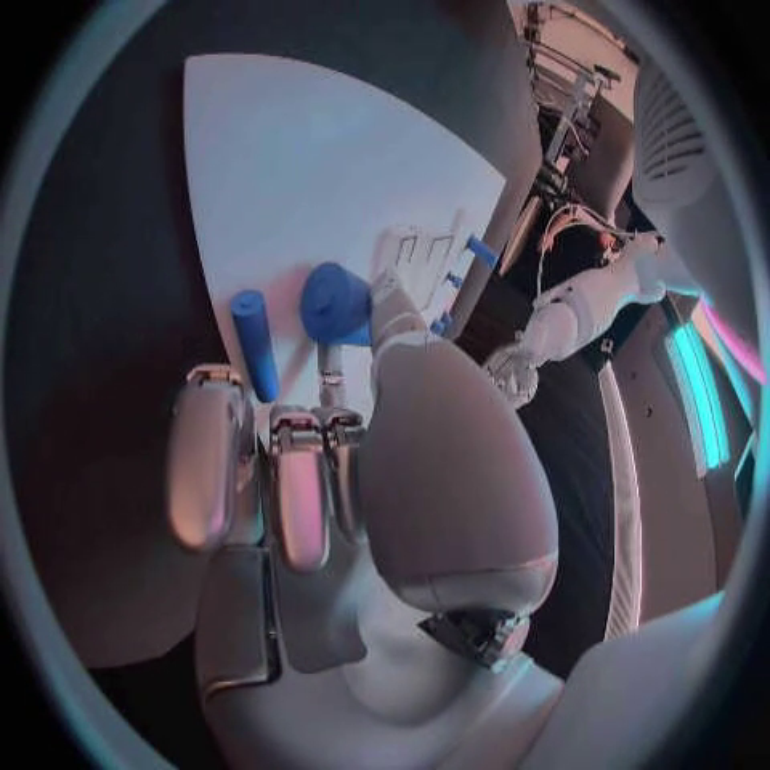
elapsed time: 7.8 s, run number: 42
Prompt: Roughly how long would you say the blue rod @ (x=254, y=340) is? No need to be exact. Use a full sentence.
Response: The length of the blue rod @ (x=254, y=340) is about 5 centimeters.

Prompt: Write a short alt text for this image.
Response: A silvery robot hand reaches for blue parts on a pale board.

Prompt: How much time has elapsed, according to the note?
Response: 7.8 s

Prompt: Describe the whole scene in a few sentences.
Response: A silvery robot hand reaches over a pale board on a dark surface, with its fingers around a blue round-ended object. Other blue pieces are nearby, including a cylinder on the left and smaller ones around a white plate with slots. On the right are a white robot arm, some wiring and a glowing cyan light.

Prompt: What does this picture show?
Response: It shows a robot hand, seen from its wrist, holding or touching a blue object above a pale board with other blue parts on it.

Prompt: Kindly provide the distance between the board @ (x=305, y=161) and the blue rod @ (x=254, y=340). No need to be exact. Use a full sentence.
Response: The distance of the board @ (x=305, y=161) from the blue rod @ (x=254, y=340) is about 6 centimeters.

